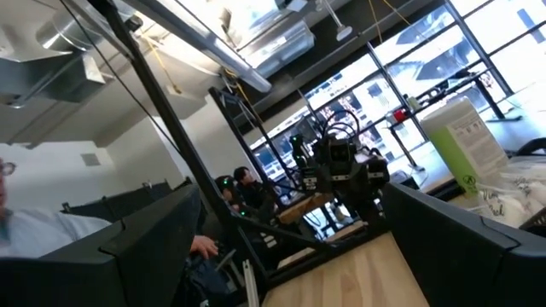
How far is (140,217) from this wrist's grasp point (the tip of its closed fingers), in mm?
57

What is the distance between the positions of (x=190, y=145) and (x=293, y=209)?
1.206 meters

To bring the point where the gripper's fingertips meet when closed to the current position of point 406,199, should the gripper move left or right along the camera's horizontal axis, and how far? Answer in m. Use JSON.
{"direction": "right", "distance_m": 0.038}

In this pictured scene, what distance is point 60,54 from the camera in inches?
75.20

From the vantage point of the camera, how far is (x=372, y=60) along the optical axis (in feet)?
14.012

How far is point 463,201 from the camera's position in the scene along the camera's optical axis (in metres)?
0.640

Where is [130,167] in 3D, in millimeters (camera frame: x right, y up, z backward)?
(-1992, -218, -3930)

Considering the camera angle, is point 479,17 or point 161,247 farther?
point 479,17

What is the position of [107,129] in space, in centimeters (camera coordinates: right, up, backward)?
(-230.2, 32.5, -389.2)

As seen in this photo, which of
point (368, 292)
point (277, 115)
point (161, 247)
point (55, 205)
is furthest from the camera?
point (277, 115)

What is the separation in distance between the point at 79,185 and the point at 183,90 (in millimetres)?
1767

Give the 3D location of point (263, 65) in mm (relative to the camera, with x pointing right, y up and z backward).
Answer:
(-115, 1273, -4060)

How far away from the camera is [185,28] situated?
2.205 m

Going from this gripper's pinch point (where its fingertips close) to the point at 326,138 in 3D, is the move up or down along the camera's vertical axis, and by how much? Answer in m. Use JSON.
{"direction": "up", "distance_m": 0.051}

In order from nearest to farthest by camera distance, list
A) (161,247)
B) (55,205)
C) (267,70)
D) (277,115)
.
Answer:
(161,247), (55,205), (267,70), (277,115)

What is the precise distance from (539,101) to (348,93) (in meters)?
2.322

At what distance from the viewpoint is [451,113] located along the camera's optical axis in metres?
0.578

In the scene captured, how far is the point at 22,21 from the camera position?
1971 mm

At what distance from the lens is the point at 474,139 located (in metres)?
0.564

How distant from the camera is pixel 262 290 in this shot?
2.641ft

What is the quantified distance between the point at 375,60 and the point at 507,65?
5.767ft

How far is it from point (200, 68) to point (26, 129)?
2.054 m

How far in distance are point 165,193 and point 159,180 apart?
47.2 cm

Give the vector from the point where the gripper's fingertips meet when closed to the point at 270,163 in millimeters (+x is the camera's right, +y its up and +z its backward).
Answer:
(-13, -137, -3797)

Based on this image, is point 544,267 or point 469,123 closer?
point 544,267

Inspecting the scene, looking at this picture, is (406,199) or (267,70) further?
(267,70)

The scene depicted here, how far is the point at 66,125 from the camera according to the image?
3315 millimetres
